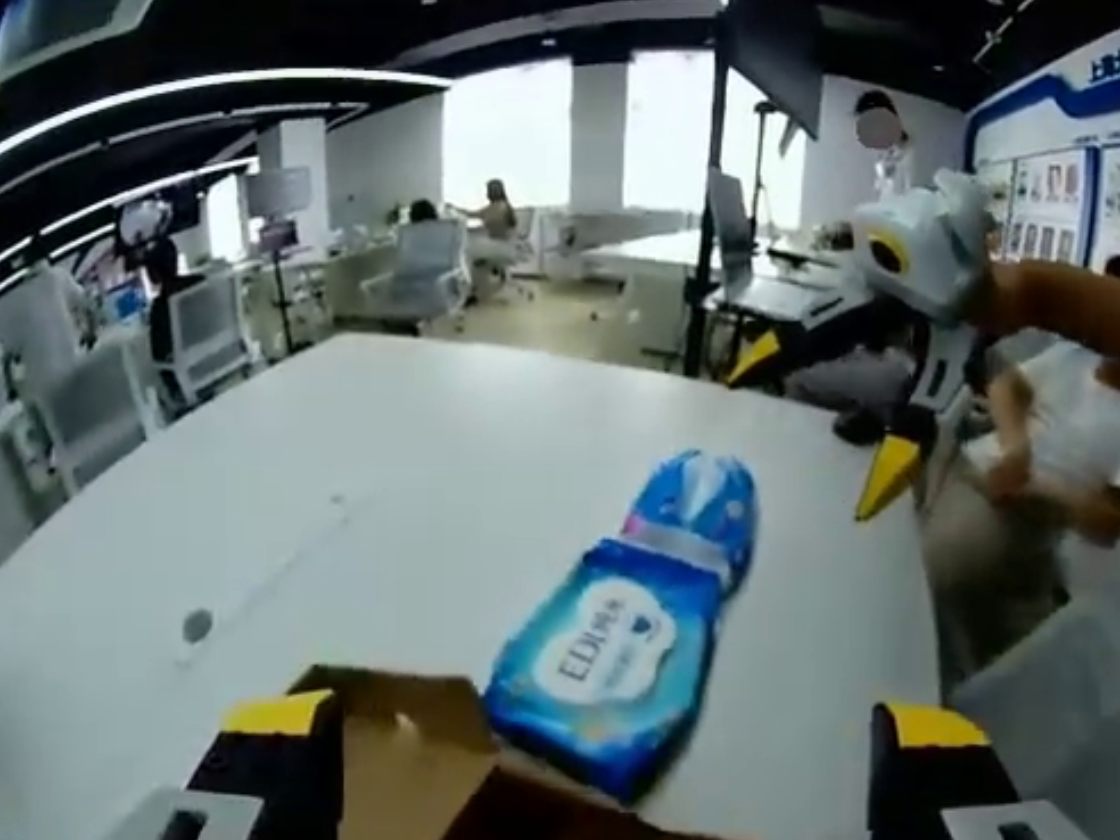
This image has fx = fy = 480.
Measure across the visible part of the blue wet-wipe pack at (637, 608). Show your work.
Physical size ≈ 11.5 cm
Opposite edges: (571, 572), (711, 649)
Size in the image = √((711 - 571)² + (649 - 572)²) = 160 px
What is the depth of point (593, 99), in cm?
329.5
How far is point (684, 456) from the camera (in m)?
0.447
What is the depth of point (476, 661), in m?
0.325
